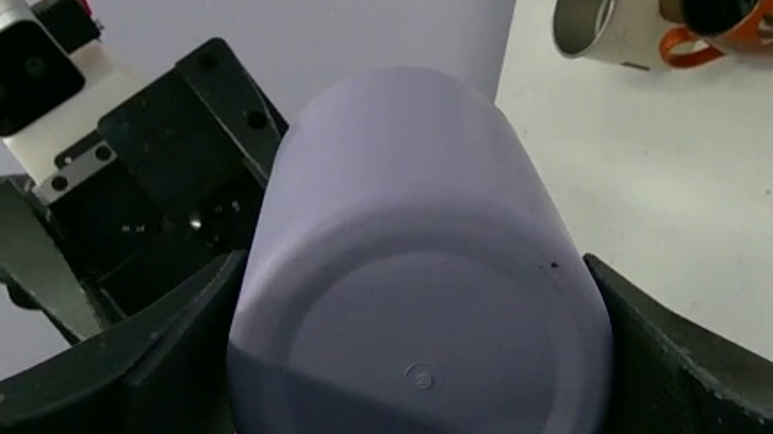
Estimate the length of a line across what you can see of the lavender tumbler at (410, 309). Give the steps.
Actual size ≈ 5.6 cm
Endpoints: (246, 268), (611, 361)
Size in the image = √((611 − 246)² + (361 − 268)²) = 377 px
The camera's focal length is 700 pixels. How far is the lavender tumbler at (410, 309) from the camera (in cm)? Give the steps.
Distance = focal length × actual size ÷ size in the image = 700 × 5.6 ÷ 377 = 10.4 cm
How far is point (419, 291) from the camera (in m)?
0.10
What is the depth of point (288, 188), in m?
0.12
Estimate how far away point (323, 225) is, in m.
0.10
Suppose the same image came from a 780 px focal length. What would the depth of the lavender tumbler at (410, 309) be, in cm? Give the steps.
Distance = focal length × actual size ÷ size in the image = 780 × 5.6 ÷ 377 = 11.6 cm
